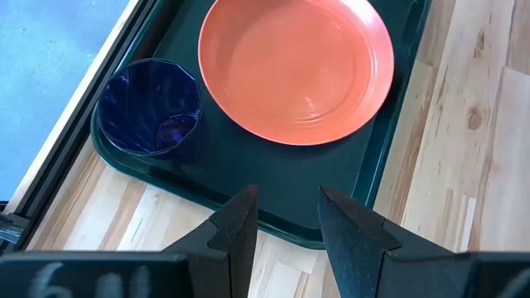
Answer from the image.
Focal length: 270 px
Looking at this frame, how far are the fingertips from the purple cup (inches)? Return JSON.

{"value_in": 9.3}

